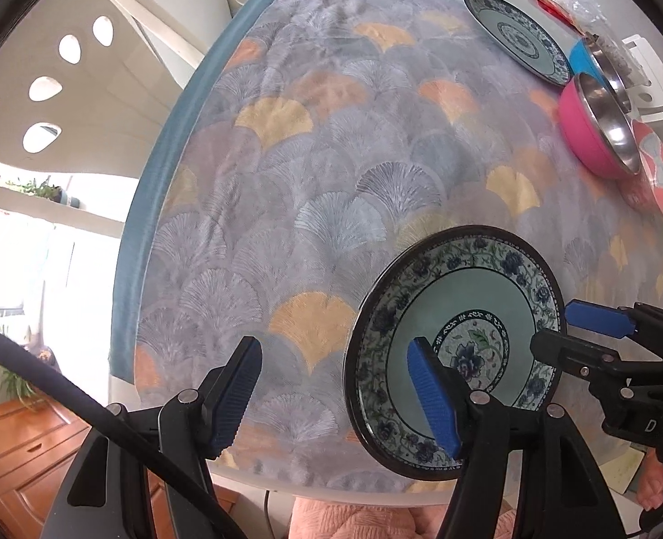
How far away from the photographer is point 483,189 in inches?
9.59

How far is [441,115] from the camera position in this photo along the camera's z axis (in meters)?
0.24

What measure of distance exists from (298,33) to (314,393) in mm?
399

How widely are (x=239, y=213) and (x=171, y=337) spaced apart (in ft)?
0.42

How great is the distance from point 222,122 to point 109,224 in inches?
14.81

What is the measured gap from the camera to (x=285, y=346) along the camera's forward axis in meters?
0.22

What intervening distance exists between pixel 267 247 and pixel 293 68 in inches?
7.85

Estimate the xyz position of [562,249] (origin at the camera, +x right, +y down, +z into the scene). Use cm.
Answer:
(26.8, -2.4, 24.2)

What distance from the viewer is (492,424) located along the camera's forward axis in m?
0.06

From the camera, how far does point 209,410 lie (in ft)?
0.23

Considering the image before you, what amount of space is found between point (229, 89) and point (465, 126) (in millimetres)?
255

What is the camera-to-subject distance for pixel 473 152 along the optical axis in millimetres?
244

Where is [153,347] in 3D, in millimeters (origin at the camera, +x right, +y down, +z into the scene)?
(-169, 73, 219)

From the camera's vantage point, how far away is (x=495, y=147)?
24.8 centimetres

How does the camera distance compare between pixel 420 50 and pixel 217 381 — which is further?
pixel 420 50

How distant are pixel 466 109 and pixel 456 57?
92 millimetres

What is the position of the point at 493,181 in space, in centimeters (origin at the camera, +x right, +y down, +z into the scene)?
(16.8, -9.1, 24.5)

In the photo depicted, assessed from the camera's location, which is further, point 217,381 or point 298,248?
point 298,248

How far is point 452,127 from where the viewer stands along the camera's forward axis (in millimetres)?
241

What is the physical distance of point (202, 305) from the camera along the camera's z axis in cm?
22.4
